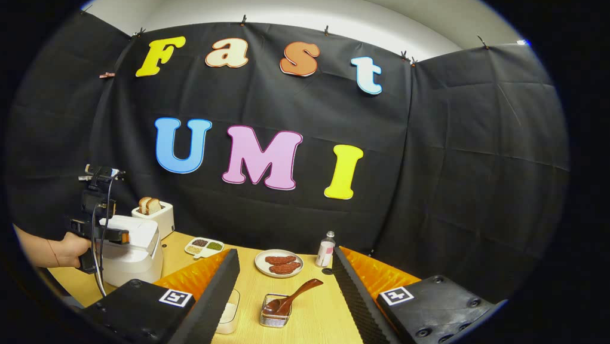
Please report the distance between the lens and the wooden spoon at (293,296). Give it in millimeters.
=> 395
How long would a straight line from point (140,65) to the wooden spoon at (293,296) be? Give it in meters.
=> 1.480
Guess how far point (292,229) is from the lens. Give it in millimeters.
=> 941
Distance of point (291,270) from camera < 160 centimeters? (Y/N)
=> Y.
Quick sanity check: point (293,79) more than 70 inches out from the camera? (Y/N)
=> N.
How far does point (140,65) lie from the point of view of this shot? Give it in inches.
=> 25.6
